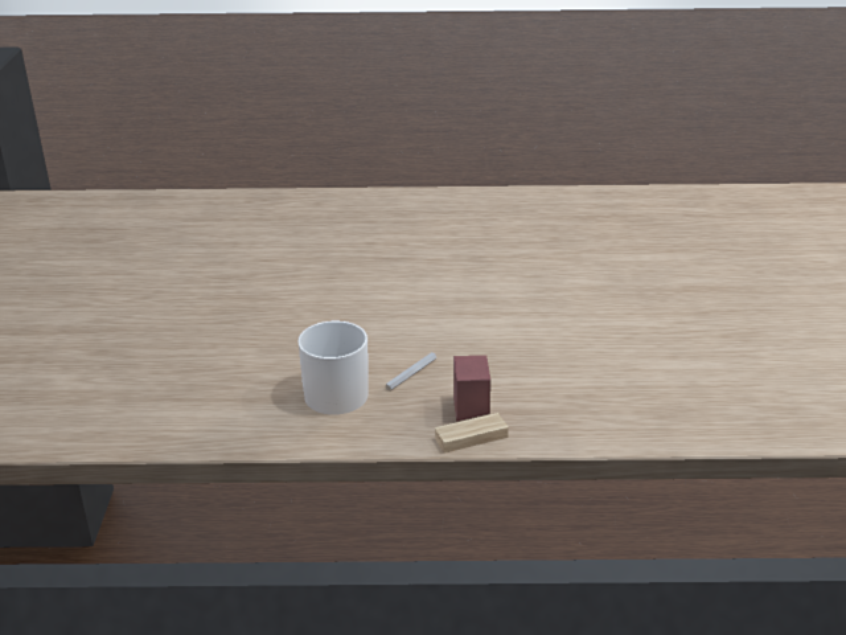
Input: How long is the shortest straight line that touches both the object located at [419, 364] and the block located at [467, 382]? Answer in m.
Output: 0.060 meters
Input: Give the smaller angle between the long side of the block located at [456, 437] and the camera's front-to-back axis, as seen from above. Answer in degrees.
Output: 70°
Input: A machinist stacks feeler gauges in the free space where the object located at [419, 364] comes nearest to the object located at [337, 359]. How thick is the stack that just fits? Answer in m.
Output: 0.020 meters
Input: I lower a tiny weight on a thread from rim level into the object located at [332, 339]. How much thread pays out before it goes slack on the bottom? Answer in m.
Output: 0.068 meters
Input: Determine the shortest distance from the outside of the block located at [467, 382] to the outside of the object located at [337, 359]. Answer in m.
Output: 0.093 meters
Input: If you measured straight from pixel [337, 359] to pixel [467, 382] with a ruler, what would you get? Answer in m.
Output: 0.138 meters
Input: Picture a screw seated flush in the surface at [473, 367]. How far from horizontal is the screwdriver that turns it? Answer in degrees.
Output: 90°
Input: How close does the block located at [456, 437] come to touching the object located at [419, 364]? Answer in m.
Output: 0.096 meters
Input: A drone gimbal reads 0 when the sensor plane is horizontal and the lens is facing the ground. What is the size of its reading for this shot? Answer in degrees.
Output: 58°
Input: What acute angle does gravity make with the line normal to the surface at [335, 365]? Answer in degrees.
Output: 90°
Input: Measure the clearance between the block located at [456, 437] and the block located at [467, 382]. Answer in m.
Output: 0.005 meters
